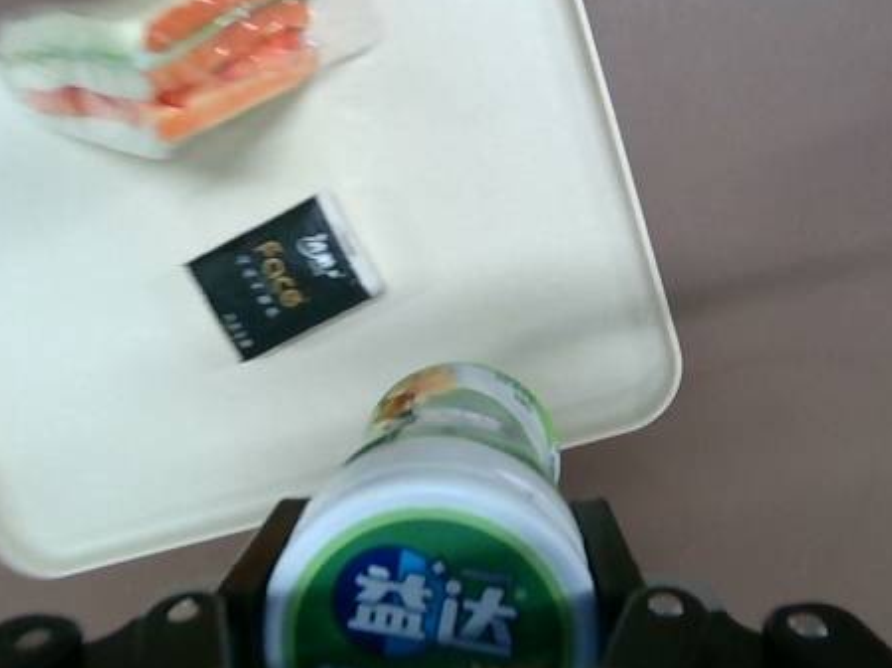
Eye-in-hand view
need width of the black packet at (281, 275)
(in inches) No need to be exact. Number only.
3

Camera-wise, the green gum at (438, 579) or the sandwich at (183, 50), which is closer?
green gum

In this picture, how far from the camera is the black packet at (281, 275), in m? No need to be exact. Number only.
0.35

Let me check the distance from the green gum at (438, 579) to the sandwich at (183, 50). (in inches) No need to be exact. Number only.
9

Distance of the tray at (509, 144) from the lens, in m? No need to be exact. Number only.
0.36

